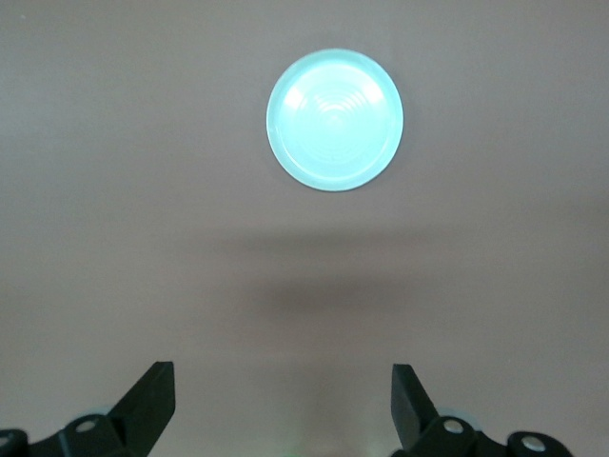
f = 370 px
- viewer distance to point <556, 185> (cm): 50.7
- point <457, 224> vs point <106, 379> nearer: point <457, 224>
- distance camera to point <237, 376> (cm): 60.1
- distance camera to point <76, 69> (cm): 51.3
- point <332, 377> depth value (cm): 59.0
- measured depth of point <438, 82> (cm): 49.0
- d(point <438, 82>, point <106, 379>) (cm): 69.4
